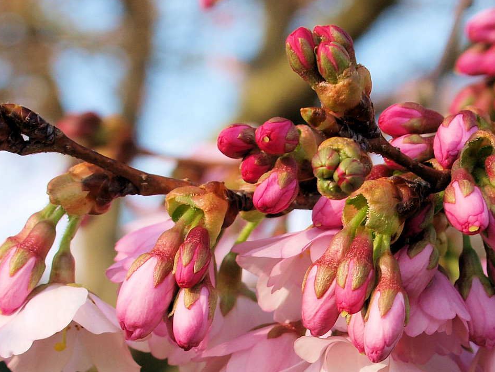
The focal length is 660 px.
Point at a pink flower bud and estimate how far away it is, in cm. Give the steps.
Pixel: (385, 311)
Endpoints: (378, 361), (391, 254)
Span in pixels = √((391 - 378)² + (361 - 254)²) = 108 px
Real span ≈ 2.1 cm
Depth = focal length · real span / span in pixels = 660 · 2.1 / 108 = 12.8 cm
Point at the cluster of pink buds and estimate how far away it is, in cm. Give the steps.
Pixel: (176, 273)
Endpoints: (145, 338), (204, 189)
Span in pixels = √((204 - 145)² + (338 - 189)²) = 160 px
Real span ≈ 3.4 cm
Depth = focal length · real span / span in pixels = 660 · 3.4 / 160 = 14.0 cm
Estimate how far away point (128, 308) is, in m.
0.137
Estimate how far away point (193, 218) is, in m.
0.148
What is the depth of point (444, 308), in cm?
13.7
